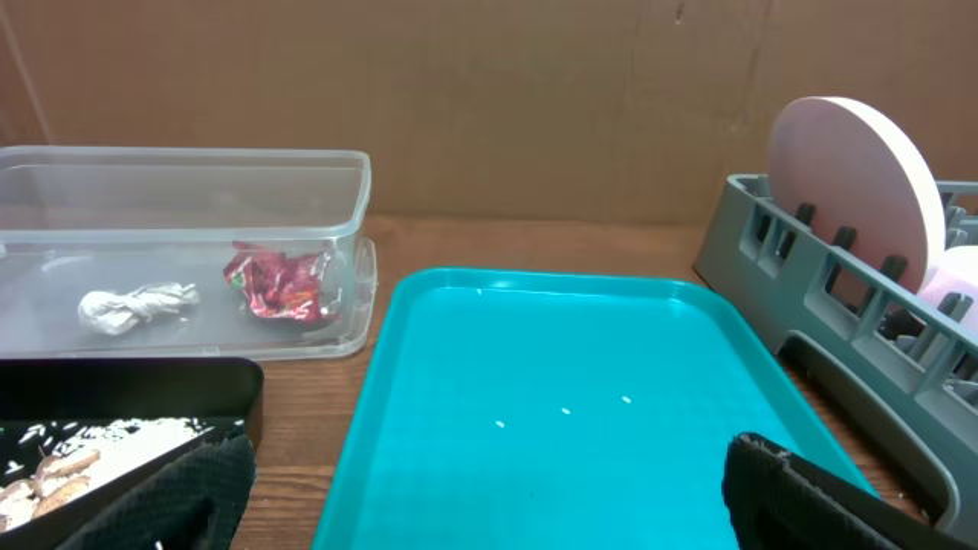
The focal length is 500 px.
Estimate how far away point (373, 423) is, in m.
0.31
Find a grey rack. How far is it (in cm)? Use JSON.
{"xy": [897, 381], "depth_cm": 30.7}
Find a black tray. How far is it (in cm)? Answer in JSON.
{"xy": [63, 390], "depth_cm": 29.6}
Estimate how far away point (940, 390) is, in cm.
28.5
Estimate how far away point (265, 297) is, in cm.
34.7
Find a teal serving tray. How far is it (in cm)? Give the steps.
Position in the image: (566, 388)
Opposite edges: (356, 409), (810, 409)
Span in the image = 810 - 356 = 454 px
True span ≈ 30.2 cm
Distance from the camera = focal length · true span / span in the image = 500 · 30.2 / 454 = 33.3 cm
